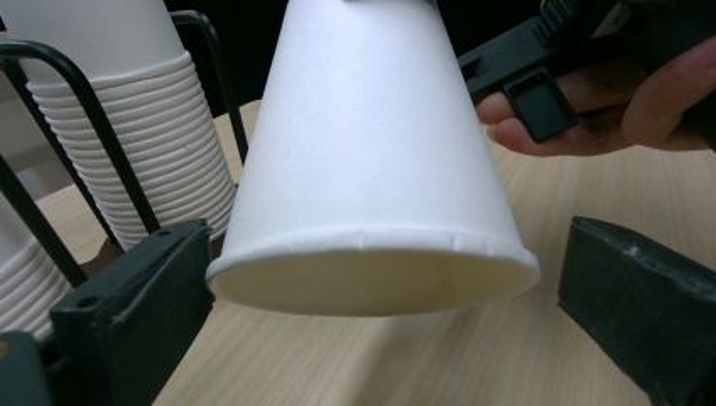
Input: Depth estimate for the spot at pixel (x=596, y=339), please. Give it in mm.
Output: 80 millimetres
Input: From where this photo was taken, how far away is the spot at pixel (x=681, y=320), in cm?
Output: 6 centimetres
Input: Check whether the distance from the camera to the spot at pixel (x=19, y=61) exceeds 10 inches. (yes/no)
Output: no
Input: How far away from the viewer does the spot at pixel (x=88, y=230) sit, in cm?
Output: 26 centimetres
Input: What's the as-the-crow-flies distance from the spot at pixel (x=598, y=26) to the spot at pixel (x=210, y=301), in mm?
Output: 155 millimetres
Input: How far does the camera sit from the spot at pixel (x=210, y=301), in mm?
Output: 88 millimetres
